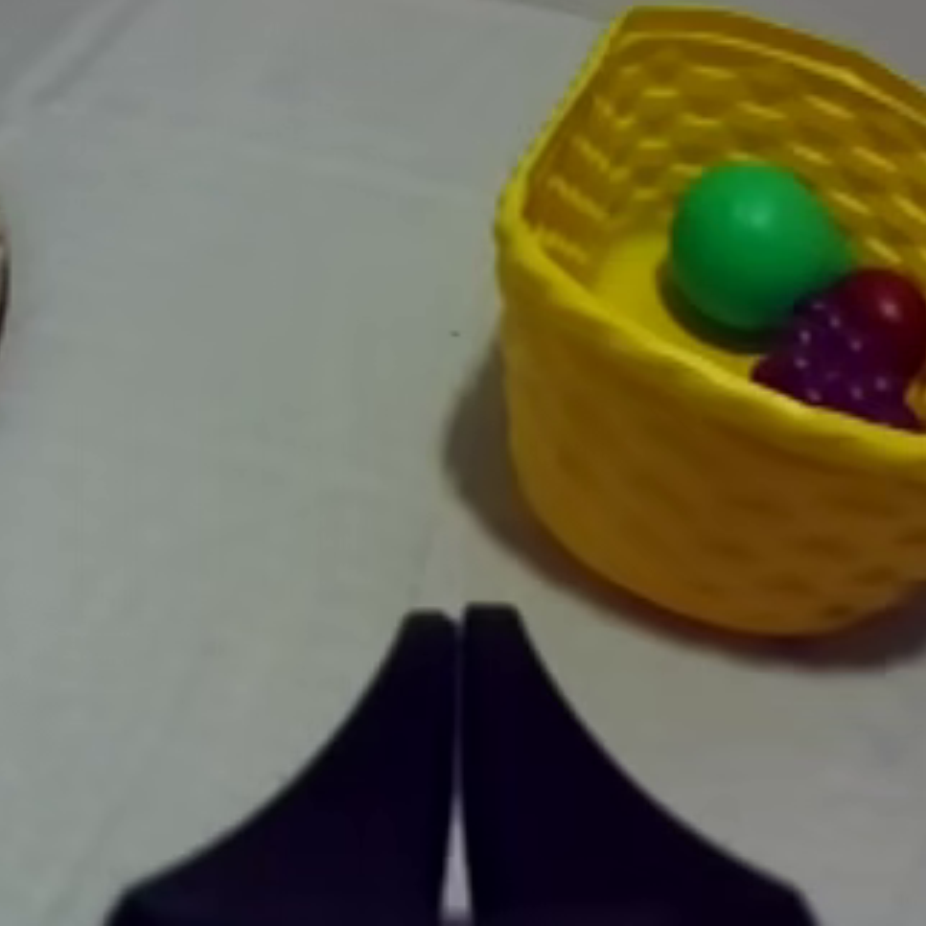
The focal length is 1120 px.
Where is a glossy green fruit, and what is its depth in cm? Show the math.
Position in the image: (757, 254)
Endpoints: (700, 175), (793, 307)
Span in pixels = √((793 − 700)² + (307 − 175)²) = 161 px
Actual span ≈ 6.1 cm
Depth = focal length × actual span ÷ span in pixels = 1120 × 6.1 ÷ 161 = 42.4 cm
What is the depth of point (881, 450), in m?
0.254
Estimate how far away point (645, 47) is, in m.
0.398
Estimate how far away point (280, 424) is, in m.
0.362
